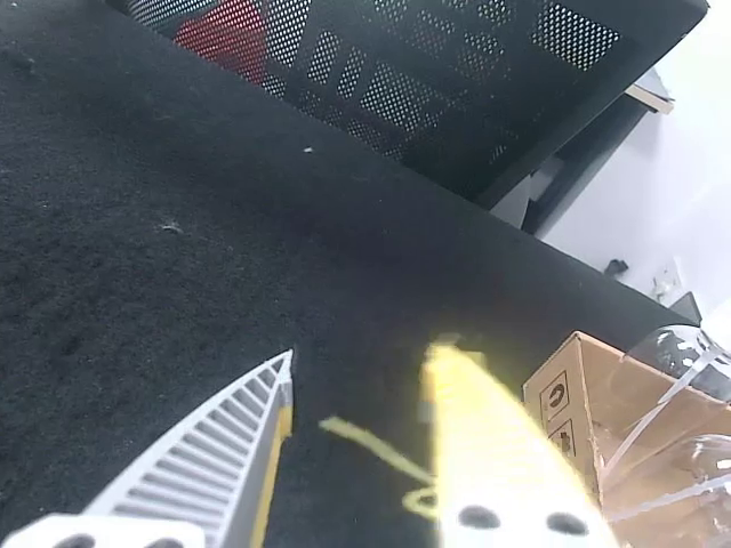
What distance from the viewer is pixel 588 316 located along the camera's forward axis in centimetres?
38.3

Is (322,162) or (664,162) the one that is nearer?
(322,162)

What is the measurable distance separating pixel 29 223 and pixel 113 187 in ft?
0.167

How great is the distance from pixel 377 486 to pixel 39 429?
0.443 ft

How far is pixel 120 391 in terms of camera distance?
21.3 cm

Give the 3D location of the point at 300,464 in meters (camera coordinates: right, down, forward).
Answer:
(-0.021, 0.083, 0.220)

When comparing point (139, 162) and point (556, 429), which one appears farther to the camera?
point (139, 162)

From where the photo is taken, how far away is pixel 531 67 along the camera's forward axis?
42.0 centimetres

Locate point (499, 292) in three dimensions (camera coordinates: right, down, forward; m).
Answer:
(0.103, 0.017, 0.361)

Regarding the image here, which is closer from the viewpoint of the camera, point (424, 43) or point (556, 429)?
point (556, 429)

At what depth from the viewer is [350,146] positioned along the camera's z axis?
1.398 feet

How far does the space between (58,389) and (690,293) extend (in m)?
1.529

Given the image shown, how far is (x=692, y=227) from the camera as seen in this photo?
150.7 cm

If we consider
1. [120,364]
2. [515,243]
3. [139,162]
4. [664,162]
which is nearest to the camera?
[120,364]

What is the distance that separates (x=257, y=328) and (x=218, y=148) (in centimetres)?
15.3

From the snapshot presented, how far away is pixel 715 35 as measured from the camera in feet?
4.833

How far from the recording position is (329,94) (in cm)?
51.0

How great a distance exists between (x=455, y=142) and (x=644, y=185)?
1455mm

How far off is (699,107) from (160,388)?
5.905ft

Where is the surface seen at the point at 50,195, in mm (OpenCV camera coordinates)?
(-156, -37, 271)

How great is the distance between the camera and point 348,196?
0.373 m

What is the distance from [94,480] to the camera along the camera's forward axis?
18.7 centimetres

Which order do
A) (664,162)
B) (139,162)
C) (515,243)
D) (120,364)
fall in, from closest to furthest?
(120,364)
(139,162)
(515,243)
(664,162)
